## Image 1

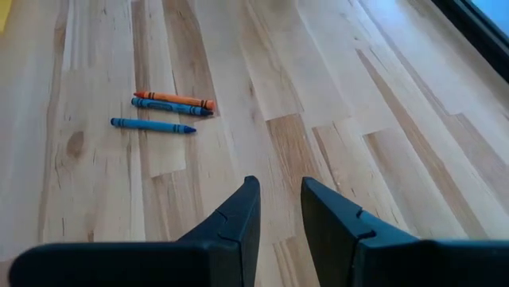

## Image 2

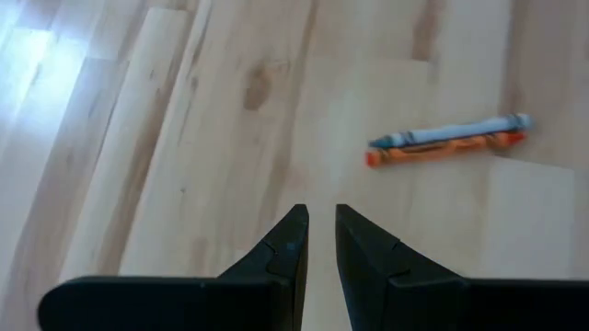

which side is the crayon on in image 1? Left
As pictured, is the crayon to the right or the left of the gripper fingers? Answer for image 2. Right
